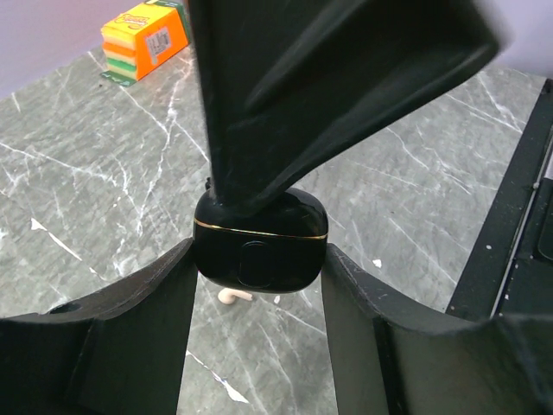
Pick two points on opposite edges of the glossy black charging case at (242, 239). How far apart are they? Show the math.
Actual span ≈ 5.1 cm
Opposite edges: (193, 237), (326, 243)
Span in the image = sqrt((326 - 193)^2 + (243 - 237)^2) = 133 px
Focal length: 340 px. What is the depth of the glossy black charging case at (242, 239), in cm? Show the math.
Distance = focal length * actual span / span in the image = 340 * 5.1 / 133 = 13.0 cm
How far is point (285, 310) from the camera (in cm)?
31.4
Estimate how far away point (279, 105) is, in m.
0.085
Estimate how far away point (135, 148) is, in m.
0.459
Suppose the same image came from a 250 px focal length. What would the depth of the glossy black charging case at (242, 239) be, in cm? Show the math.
Distance = focal length * actual span / span in the image = 250 * 5.1 / 133 = 9.6 cm
